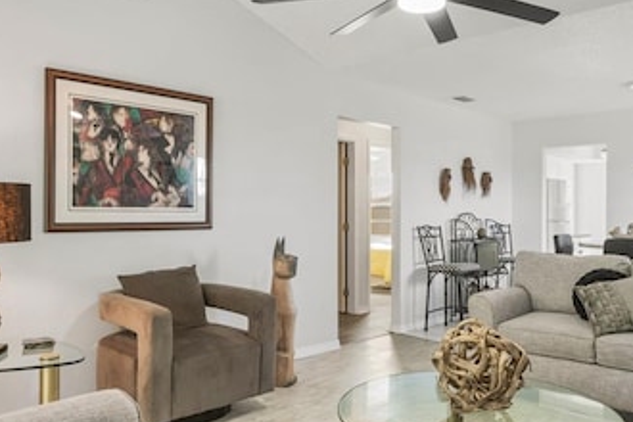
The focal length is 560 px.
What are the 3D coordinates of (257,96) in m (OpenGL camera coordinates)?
(-0.43, 0.86, -4.31)

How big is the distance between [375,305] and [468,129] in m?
2.53

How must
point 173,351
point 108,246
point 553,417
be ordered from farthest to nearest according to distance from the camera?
point 108,246 → point 173,351 → point 553,417

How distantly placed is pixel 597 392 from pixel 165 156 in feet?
9.83

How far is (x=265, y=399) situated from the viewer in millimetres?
3629

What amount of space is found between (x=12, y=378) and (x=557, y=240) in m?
5.12

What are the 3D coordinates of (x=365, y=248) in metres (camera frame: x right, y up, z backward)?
(0.60, -0.45, -6.72)

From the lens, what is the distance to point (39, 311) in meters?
3.27

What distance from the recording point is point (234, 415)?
11.1 ft

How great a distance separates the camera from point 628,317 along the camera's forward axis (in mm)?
3138

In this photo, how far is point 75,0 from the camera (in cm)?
339

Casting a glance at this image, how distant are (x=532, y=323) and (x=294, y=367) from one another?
1731 millimetres

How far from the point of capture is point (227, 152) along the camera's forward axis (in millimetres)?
4130

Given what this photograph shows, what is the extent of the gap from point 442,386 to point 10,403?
2452 millimetres

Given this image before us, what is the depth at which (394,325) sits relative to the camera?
18.8 feet

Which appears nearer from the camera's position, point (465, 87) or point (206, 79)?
point (206, 79)

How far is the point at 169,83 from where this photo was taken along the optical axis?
3.81 metres

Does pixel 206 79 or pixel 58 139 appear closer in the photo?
pixel 58 139

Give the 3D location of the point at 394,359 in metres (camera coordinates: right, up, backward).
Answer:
(0.65, -1.22, -4.58)

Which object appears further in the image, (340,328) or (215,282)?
(340,328)

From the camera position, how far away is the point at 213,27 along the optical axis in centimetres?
403

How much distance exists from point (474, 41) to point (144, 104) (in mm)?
2439

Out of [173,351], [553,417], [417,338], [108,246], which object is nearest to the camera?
[553,417]
